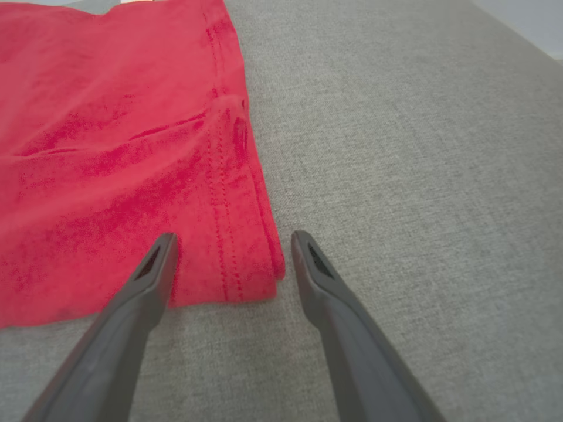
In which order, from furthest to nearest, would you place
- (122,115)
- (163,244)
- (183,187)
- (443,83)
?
(443,83) → (122,115) → (183,187) → (163,244)

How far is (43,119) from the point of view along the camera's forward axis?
0.131 m

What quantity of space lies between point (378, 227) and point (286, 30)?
16.0 centimetres

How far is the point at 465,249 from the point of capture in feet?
0.412

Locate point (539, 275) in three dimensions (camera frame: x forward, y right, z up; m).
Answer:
(0.123, 0.101, -0.026)

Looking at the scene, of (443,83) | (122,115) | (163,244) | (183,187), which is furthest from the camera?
(443,83)

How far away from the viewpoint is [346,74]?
6.98 inches

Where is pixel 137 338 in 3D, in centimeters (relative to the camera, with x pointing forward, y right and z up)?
(6.9, -3.7, -3.3)

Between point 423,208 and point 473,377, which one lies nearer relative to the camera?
point 473,377

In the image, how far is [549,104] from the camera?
184mm

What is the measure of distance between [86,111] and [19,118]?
36 mm

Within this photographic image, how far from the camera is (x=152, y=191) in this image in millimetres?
112

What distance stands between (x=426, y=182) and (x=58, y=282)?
160 millimetres

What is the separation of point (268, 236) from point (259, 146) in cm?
5.1

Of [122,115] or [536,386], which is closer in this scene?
[536,386]

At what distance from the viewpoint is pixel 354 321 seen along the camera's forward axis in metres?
0.074

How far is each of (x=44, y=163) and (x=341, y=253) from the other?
13.4 cm

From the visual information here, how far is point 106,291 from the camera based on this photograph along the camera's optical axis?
0.098 metres

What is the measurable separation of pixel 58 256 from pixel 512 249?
181mm

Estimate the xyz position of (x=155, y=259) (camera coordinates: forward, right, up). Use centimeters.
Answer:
(9.0, -4.1, -1.6)

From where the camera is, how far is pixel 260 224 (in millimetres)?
111

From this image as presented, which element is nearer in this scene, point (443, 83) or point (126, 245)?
point (126, 245)

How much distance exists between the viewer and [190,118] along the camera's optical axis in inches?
5.32
